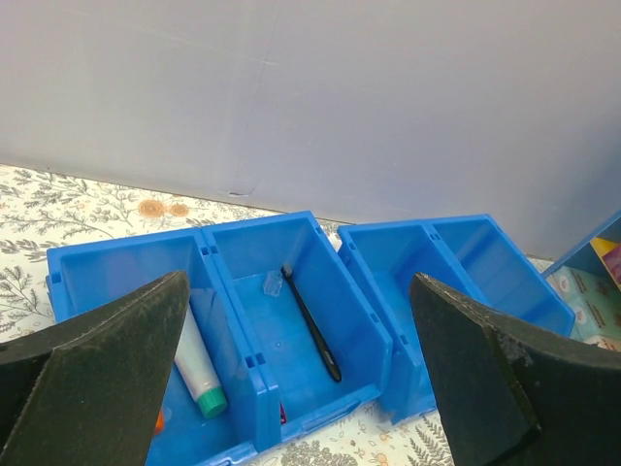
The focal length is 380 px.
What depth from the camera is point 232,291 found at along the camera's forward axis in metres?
0.393

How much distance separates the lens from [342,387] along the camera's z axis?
0.474 metres

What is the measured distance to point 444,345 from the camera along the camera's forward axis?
0.114m

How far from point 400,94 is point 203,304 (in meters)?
0.398

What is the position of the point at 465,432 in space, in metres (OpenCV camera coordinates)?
(0.043, 0.052, 0.100)

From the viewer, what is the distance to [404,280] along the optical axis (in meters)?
0.607

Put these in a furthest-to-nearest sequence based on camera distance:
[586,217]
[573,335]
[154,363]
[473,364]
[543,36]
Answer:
[586,217] > [573,335] > [543,36] > [154,363] > [473,364]

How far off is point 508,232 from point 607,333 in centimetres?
25.8

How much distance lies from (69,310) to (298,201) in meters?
0.417

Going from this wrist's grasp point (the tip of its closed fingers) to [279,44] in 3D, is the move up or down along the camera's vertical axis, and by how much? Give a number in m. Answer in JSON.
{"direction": "up", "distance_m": 0.265}

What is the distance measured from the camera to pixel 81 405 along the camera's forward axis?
7.9cm

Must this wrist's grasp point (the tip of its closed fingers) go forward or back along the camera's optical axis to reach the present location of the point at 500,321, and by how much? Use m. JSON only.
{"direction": "back", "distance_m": 0.055}

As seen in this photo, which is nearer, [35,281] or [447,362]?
[447,362]

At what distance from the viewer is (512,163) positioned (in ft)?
2.162

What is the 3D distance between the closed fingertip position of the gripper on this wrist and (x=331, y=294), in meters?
0.340

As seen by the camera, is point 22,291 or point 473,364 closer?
point 473,364

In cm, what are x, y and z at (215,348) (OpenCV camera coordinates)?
(-9.5, 12.2, 41.5)

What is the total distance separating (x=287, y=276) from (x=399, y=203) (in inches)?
10.84

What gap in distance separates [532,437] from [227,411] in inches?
15.41

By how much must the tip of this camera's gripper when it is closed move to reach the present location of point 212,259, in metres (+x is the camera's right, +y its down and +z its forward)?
(-0.096, 0.007, 0.264)

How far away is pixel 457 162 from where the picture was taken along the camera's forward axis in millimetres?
647

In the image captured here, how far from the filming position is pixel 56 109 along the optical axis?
521mm

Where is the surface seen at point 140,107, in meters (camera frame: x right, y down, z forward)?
(-0.228, -0.181, 0.529)

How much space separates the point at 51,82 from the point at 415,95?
498mm

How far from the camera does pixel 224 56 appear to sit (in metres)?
0.491

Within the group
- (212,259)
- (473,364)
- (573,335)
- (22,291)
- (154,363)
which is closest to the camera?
(473,364)

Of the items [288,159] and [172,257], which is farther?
[288,159]
